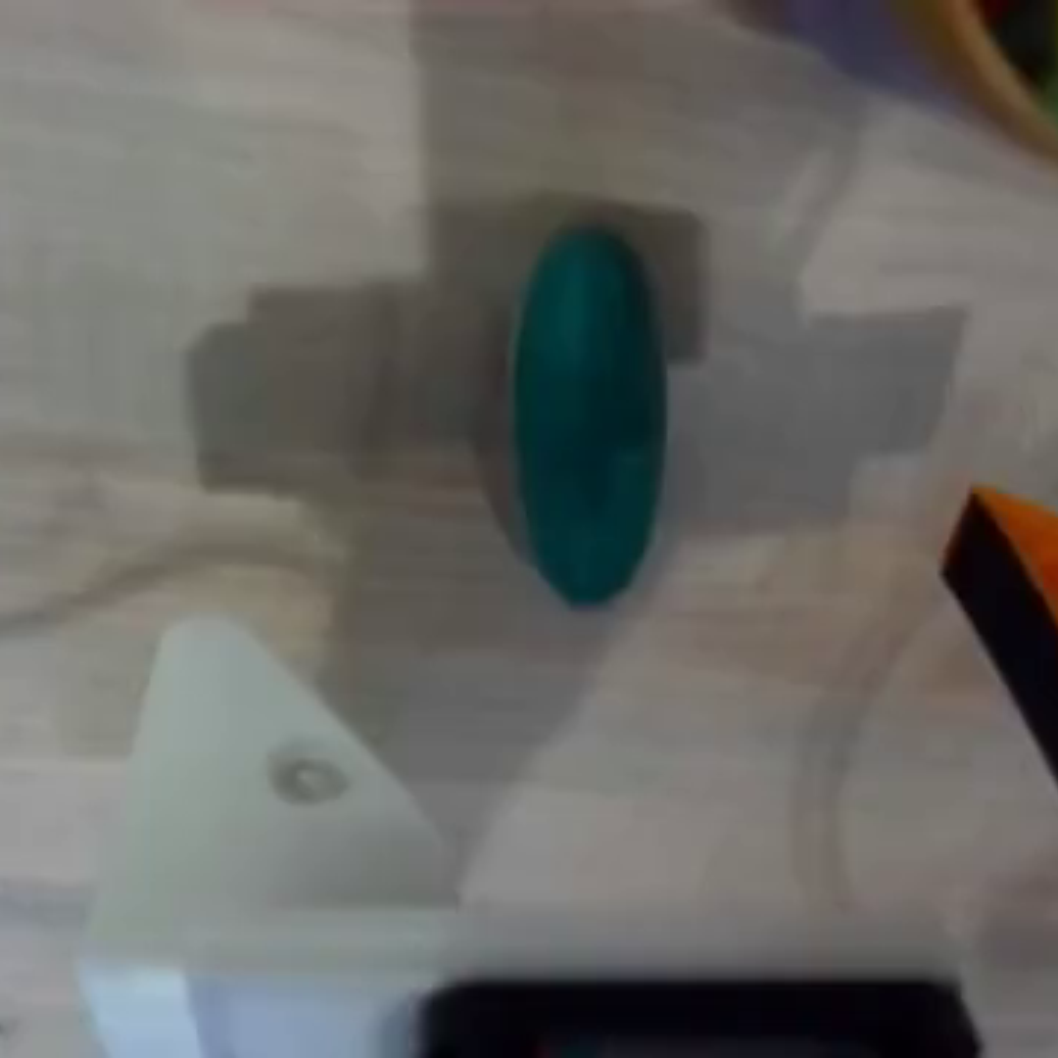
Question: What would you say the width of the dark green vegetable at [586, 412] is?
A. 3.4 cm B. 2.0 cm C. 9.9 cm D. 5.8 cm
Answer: A.

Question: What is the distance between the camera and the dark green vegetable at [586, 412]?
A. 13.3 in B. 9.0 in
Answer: B.

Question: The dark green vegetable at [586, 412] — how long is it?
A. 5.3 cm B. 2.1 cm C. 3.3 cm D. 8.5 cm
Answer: D.

